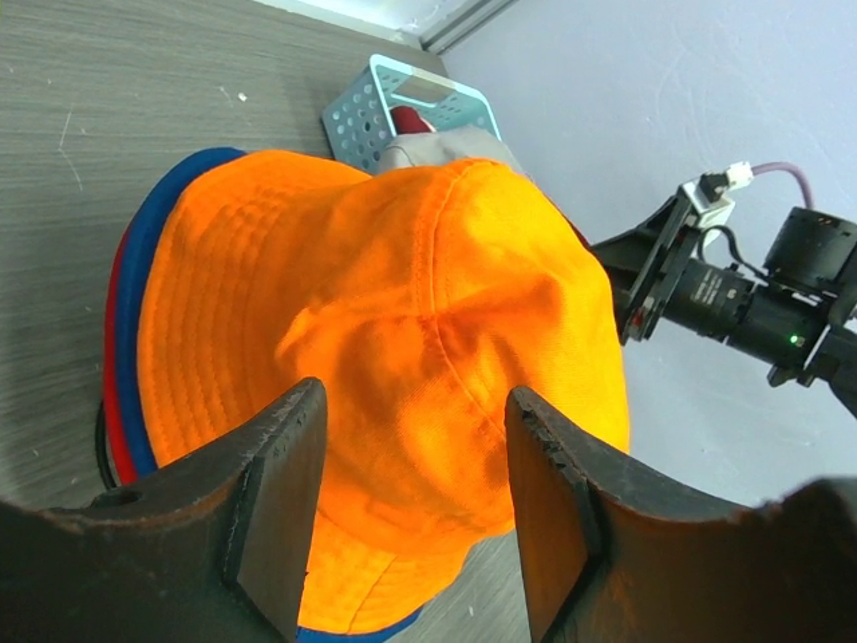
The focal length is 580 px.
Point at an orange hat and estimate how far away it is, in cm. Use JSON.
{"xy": [403, 284], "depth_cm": 19.8}
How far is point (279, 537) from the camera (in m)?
0.098
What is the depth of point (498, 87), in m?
0.791
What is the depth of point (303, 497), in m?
0.118
